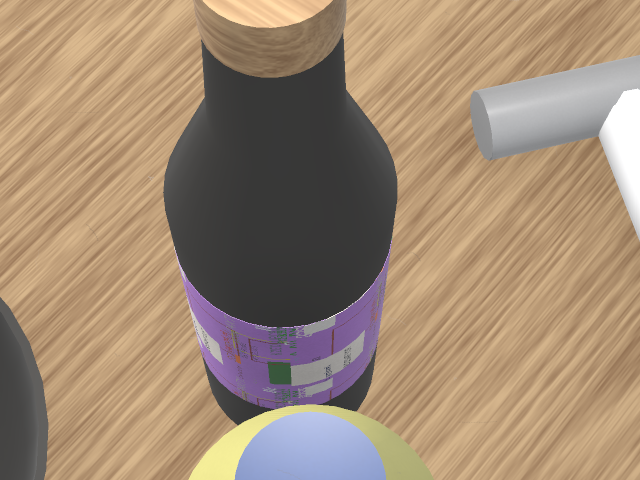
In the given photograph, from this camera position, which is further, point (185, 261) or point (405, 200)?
point (405, 200)

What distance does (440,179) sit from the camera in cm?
47.0

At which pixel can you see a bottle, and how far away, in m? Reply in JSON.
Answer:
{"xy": [281, 210], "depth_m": 0.281}

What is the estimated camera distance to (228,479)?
274mm

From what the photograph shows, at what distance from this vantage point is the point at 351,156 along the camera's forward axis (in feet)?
0.929

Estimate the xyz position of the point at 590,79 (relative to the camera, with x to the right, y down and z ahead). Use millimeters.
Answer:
(101, -60, 458)

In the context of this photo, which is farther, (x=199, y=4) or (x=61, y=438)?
(x=61, y=438)

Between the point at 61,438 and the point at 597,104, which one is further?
the point at 597,104

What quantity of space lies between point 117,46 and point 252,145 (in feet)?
0.811

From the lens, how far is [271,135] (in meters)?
0.259

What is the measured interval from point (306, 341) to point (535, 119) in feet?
0.533

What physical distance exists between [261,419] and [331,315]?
0.039 metres

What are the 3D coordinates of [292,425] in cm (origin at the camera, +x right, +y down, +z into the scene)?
(-0.6, 3.7, 24.6)

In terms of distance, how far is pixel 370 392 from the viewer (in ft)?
1.428

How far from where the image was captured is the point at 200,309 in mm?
340

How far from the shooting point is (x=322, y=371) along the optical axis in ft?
1.190

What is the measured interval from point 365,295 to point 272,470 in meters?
0.095

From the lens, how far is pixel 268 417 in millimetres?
297
